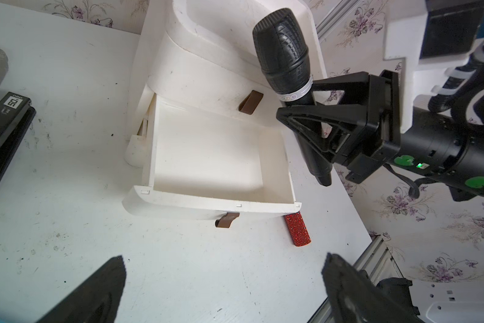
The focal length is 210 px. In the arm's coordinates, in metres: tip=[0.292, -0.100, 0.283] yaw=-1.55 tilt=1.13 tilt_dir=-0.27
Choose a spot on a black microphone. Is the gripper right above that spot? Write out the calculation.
Black microphone: at (283, 55)
Spot straight below the gripper: (127, 283)
Offset right in the picture ≈ 0.047 m
Offset up in the picture ≈ 0.155 m
Picture right, in the arm's axes = (cos(yaw), sin(yaw)) = (cos(-1.55), sin(-1.55)) = (0.021, -1.000)
Picture up, in the arm's axes = (-sin(yaw), cos(yaw)) = (1.000, 0.021)
Move = offset right × picture right + offset up × picture up = 0.047 × (0.021, -1.000) + 0.155 × (1.000, 0.021) = (0.156, -0.044) m
New position = tip + move = (0.292, -0.100) + (0.156, -0.044) = (0.448, -0.144) m
Length of the move = √(0.156² + (-0.044)²) = 0.162 m
Lined up (within 0.02 m)? 0.162 ≥ 0.02, so no
